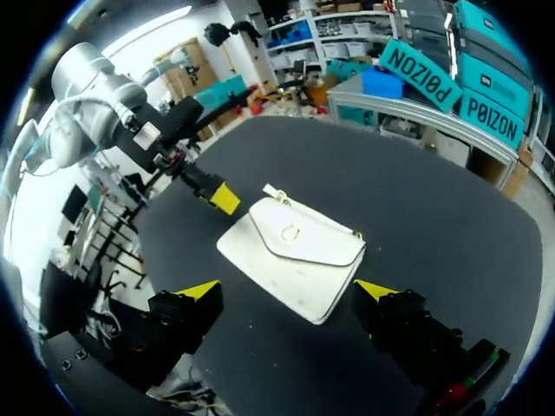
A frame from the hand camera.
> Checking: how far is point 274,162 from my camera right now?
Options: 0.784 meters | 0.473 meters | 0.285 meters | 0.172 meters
0.473 meters
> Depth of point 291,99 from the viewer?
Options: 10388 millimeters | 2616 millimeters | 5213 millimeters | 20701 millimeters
2616 millimeters
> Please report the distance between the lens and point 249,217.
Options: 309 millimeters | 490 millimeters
309 millimeters
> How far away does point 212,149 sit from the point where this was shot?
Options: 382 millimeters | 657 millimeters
657 millimeters
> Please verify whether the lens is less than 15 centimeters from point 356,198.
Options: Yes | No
No
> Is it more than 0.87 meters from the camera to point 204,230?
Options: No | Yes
No
